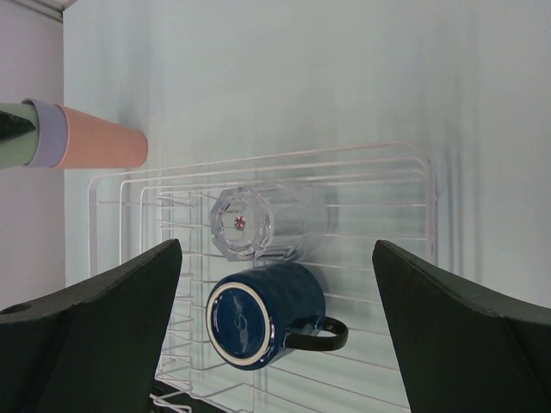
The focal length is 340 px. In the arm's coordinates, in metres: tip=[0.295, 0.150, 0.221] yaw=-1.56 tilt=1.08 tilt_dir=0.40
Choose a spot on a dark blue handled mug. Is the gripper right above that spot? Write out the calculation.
Dark blue handled mug: pixel (264, 310)
Where the gripper would land: (406, 237)
Offset right in the image ~ -0.084 m
Offset up in the image ~ -0.056 m
Image right, in the arm's axes = (cos(yaw), sin(yaw)) = (cos(-1.56), sin(-1.56)) = (0.011, -1.000)
Image up, in the arm's axes = (-sin(yaw), cos(yaw)) = (1.000, 0.011)
Move = offset right * image right + offset up * image up = -0.084 * (0.011, -1.000) + (-0.056) * (1.000, 0.011) = (-0.057, 0.083) m
Goal = tip + move = (0.295, 0.150) + (-0.057, 0.083) = (0.238, 0.233) m
Length of the move = sqrt((-0.057)**2 + 0.083**2) = 0.101 m
Lined up (within 0.02 m)? 0.101 >= 0.02, so no
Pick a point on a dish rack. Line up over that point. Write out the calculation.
Dish rack: pixel (377, 188)
Where the gripper would land: (406, 237)
Offset right in the image ~ -0.025 m
Offset up in the image ~ 0.047 m
Image right, in the arm's axes = (cos(yaw), sin(yaw)) = (cos(-1.56), sin(-1.56)) = (0.011, -1.000)
Image up, in the arm's axes = (-sin(yaw), cos(yaw)) = (1.000, 0.011)
Move = offset right * image right + offset up * image up = -0.025 * (0.011, -1.000) + 0.047 * (1.000, 0.011) = (0.047, 0.026) m
Goal = tip + move = (0.295, 0.150) + (0.047, 0.026) = (0.342, 0.176) m
Length of the move = sqrt(0.047**2 + 0.026**2) = 0.054 m
Lined up to begin with (within 0.02 m)? 0.054 >= 0.02, so no
